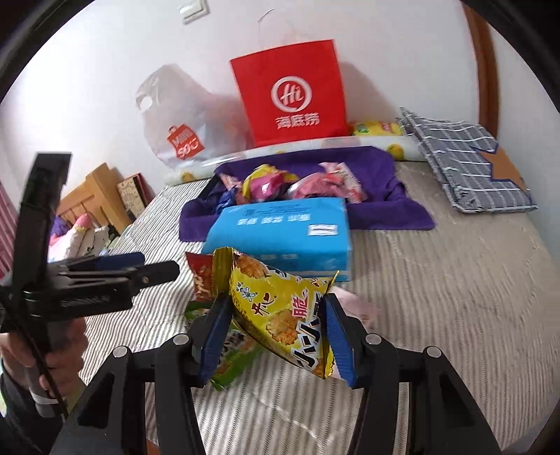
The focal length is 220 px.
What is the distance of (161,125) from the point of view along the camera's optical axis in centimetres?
42.7

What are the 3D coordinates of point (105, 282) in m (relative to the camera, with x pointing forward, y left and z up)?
(0.098, 0.103, -0.024)

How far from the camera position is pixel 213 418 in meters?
0.143

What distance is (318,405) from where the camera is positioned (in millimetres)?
140

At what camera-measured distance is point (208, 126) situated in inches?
17.03

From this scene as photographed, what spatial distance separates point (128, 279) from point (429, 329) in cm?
25.9

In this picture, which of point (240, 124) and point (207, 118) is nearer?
point (207, 118)

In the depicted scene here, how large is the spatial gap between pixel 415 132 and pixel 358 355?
18.75 inches

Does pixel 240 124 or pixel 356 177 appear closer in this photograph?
pixel 356 177

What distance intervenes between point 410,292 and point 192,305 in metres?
0.215

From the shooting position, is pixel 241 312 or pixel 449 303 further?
pixel 449 303

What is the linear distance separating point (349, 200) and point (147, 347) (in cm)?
32.3

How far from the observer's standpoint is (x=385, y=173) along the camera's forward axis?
30.5cm

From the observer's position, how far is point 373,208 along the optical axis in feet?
0.812

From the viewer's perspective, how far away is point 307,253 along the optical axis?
0.642 ft

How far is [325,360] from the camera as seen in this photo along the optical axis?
98 millimetres

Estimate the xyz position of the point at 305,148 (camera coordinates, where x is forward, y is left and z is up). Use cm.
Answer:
(41.6, -5.9, 19.8)
